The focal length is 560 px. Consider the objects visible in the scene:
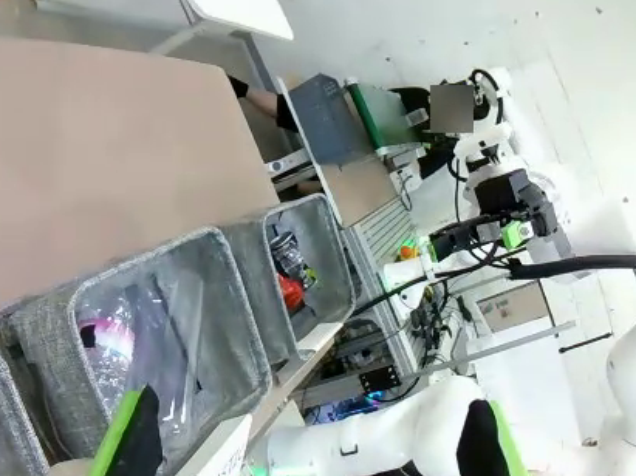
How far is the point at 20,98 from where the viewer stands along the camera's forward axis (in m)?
0.573

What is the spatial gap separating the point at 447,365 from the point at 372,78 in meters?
1.949

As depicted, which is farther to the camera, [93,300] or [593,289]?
[593,289]

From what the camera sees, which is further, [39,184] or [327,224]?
[327,224]

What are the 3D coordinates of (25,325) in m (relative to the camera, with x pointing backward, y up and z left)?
(-0.430, -0.073, 0.249)

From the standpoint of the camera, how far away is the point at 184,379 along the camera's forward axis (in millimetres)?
661

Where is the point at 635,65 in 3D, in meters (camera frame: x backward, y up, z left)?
(-2.779, 1.006, -1.831)

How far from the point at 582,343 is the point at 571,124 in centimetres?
123.6

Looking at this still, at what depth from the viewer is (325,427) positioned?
98.7 centimetres

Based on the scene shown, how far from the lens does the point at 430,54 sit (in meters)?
3.179

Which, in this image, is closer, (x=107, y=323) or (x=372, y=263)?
(x=107, y=323)

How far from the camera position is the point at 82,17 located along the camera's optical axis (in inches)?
86.83

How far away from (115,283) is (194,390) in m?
0.176

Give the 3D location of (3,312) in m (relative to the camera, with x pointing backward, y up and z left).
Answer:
(-0.460, -0.067, 0.290)

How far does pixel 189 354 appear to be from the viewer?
678 millimetres

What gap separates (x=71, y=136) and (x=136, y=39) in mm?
2143

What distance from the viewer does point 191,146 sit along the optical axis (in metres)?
0.876

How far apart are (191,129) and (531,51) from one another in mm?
2700

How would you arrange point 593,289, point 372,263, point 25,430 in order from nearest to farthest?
1. point 25,430
2. point 372,263
3. point 593,289

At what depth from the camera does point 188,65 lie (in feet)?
3.165

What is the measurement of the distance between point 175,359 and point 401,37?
297.6 cm

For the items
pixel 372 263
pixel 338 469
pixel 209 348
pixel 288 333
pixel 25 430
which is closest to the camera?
pixel 25 430

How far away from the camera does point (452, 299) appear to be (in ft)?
9.333
